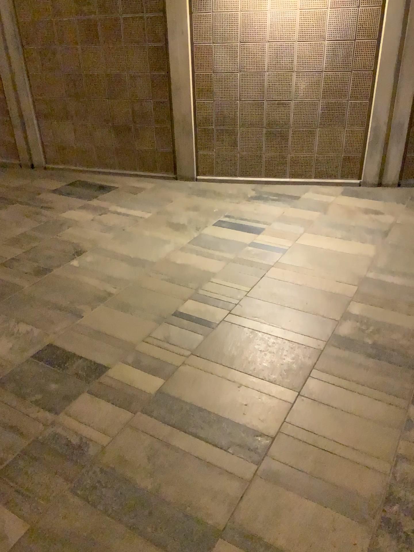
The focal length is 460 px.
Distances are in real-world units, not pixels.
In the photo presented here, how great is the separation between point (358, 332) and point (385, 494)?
3.27 feet

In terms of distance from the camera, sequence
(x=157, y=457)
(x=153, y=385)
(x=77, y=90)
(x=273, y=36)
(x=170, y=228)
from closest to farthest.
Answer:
(x=157, y=457)
(x=153, y=385)
(x=170, y=228)
(x=273, y=36)
(x=77, y=90)

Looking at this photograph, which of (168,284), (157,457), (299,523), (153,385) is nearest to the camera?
(299,523)

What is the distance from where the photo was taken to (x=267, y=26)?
4.13m

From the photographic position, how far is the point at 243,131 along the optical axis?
4617 mm

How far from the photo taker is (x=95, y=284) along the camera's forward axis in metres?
3.11

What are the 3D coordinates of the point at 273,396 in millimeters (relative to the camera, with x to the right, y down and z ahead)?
(316, 592, 2139)

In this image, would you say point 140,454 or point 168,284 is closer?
point 140,454

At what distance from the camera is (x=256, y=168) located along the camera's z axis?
4789mm

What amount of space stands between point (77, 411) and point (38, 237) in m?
2.11

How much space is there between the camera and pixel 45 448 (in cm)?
192

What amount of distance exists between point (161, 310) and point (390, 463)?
152 centimetres

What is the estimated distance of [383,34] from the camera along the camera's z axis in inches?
156

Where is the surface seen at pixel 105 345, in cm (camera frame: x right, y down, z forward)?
(-56, 42, 254)

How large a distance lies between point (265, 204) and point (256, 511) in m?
3.04

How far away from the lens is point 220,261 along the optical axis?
335 centimetres

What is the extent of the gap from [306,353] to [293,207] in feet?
6.89

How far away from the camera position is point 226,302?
2871 mm

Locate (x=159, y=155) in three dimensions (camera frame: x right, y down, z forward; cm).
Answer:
(-50, -124, 493)

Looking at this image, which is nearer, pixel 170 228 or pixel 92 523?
pixel 92 523

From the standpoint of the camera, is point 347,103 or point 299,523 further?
point 347,103

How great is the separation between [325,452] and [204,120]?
11.9 feet

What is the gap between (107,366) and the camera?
2.38 m
